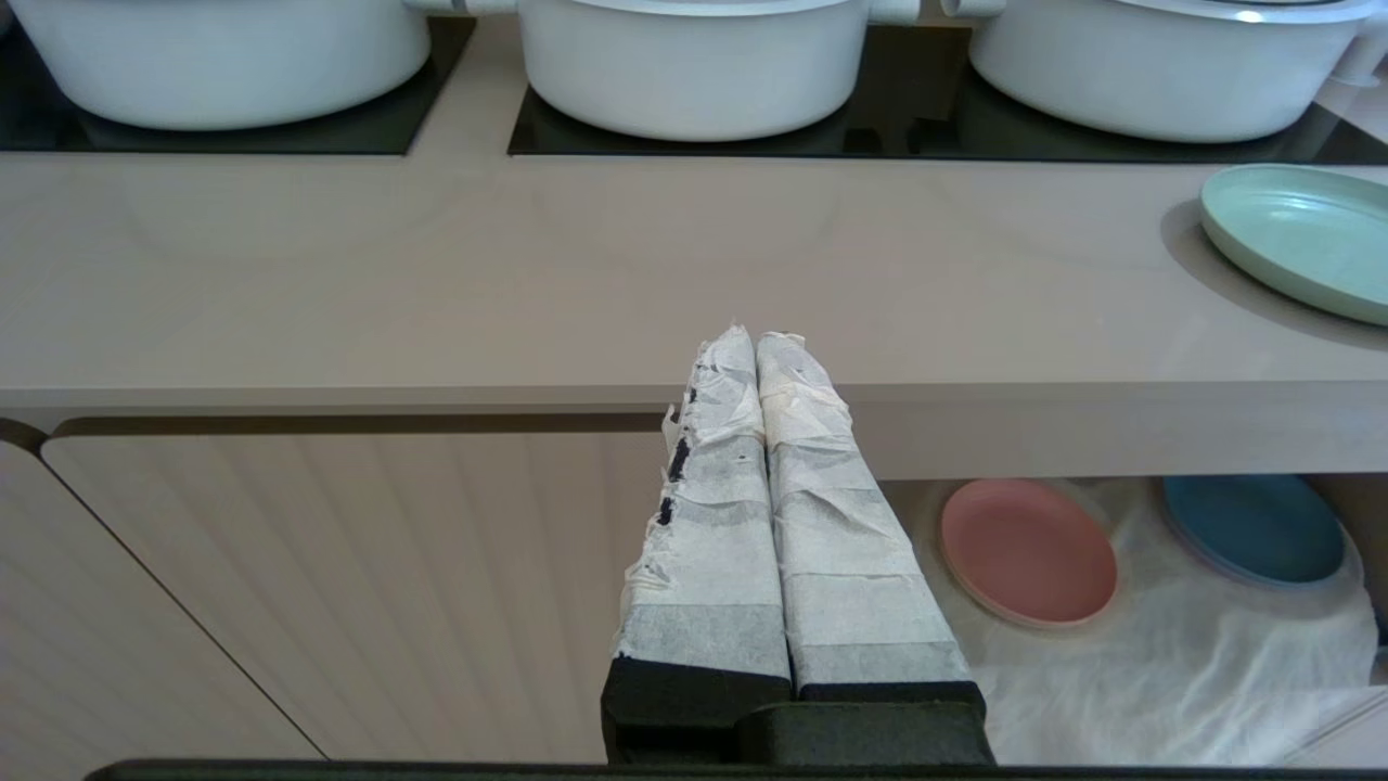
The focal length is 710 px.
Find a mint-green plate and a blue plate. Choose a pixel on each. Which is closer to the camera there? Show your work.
Mint-green plate: pixel (1298, 241), depth ≈ 53.1 cm
Blue plate: pixel (1251, 529), depth ≈ 82.3 cm
Compare the depths: 53.1 < 82.3
Answer: mint-green plate
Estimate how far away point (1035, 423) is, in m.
0.441
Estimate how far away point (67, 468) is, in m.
0.425
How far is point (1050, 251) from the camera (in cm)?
50.9
